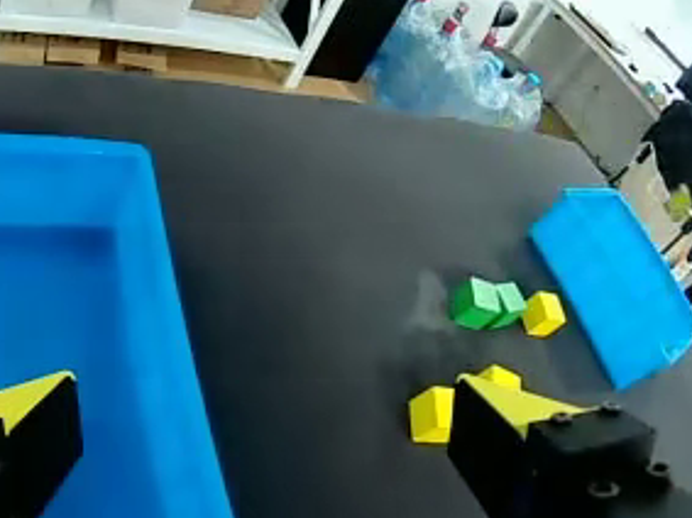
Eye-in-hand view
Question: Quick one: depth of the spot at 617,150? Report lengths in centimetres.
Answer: 268.2 cm

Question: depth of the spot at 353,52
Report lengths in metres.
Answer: 1.907 m

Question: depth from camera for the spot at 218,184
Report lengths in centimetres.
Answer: 38.1 cm

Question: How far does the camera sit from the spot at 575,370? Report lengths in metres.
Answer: 0.483 m

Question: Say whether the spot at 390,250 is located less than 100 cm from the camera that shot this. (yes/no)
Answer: yes

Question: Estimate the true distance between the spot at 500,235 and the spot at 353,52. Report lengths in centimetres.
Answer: 157.0 cm

